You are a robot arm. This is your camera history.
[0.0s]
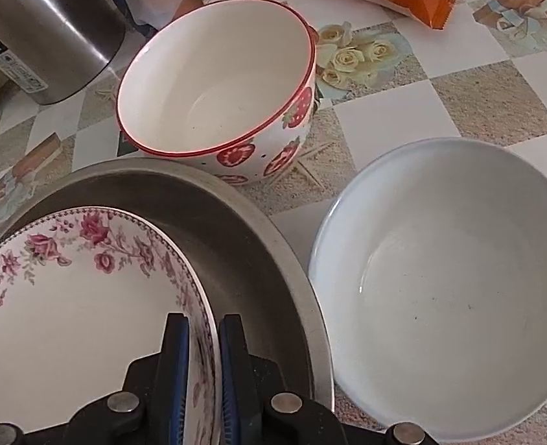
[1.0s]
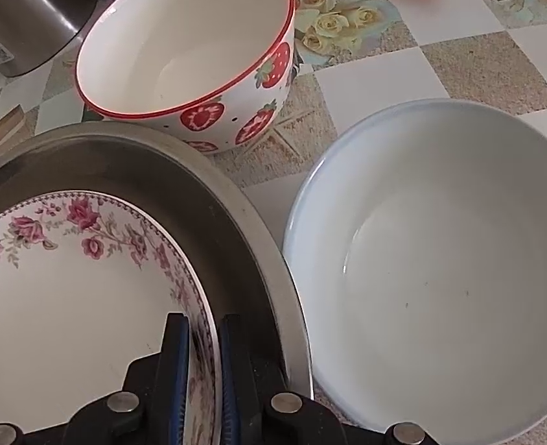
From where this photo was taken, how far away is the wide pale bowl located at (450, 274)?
5.8 inches
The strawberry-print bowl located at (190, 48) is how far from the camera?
9.3 inches
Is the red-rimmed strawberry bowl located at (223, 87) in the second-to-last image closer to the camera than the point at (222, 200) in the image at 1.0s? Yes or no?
no
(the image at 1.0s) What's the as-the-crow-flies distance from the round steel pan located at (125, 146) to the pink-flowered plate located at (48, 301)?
3.1 inches
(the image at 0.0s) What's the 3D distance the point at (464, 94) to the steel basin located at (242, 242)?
6.7 inches
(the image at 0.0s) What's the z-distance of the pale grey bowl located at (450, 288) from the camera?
6.6 inches
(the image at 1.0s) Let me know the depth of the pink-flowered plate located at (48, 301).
6.1 inches
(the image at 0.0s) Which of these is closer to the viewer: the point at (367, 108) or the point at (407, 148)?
the point at (407, 148)
